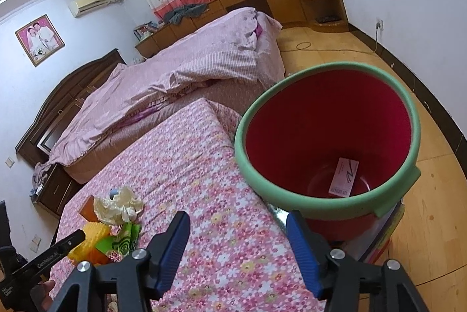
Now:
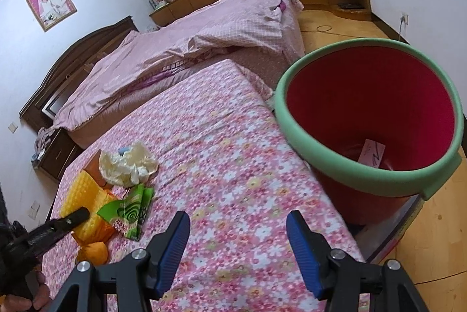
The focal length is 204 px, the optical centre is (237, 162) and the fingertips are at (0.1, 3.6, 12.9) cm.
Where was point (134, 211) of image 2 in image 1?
[126, 245]
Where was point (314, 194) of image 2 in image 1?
[264, 225]
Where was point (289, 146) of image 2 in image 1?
[247, 183]
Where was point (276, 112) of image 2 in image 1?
[236, 154]
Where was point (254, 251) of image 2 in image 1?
[216, 273]
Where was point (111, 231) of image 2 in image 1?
[108, 261]
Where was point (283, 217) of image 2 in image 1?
[239, 245]
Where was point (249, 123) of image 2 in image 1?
[214, 164]
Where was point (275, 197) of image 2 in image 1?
[233, 229]
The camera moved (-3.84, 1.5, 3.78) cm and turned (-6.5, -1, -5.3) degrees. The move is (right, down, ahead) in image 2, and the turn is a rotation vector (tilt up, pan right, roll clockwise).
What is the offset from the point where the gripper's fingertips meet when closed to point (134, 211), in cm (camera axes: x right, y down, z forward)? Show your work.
Match in image 1: (126, 245)
Lens distortion: too large to triangulate
Depth: about 21.2 cm
Right of the camera: about -11.9 cm
Down from the camera: about 5.7 cm
Offset = (right, down, depth) - fingertips = (-11.9, 5.7, 21.2) - (0.1, 3.6, 12.9) = (-12.0, 2.1, 8.3) cm
If I closed now, would that point be between the fingertips? no
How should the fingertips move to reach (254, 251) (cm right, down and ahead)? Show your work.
Match in image 1: (216, 273)
Lens distortion: too large to triangulate
Depth: about 14.9 cm
Right of the camera: about 1.3 cm
Down from the camera: about 6.9 cm
Offset = (right, down, depth) - fingertips = (1.3, 6.9, 14.9) - (0.1, 3.6, 12.9) = (1.2, 3.3, 2.0) cm
If I closed now, would that point be between the fingertips? no
